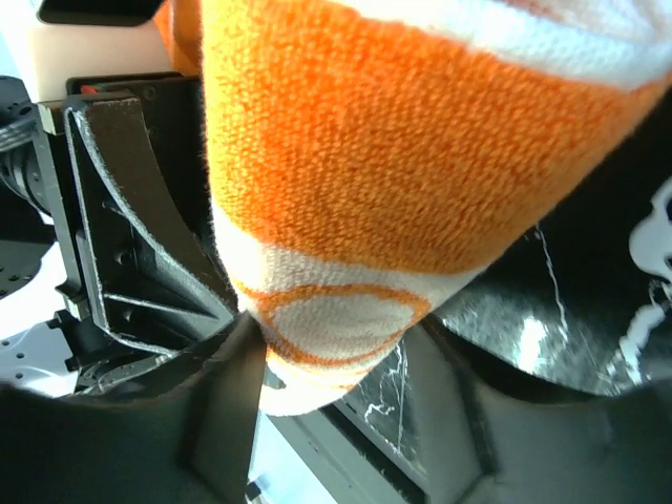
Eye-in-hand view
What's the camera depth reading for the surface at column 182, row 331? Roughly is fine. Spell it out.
eighteen centimetres
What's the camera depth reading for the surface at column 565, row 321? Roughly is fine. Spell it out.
twelve centimetres
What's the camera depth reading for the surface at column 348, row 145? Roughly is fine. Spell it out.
seven centimetres
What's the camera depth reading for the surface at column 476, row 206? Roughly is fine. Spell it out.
seven centimetres
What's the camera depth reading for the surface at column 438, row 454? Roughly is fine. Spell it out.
nine centimetres
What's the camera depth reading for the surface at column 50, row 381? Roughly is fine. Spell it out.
thirty-eight centimetres
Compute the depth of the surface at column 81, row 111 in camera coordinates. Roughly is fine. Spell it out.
thirteen centimetres
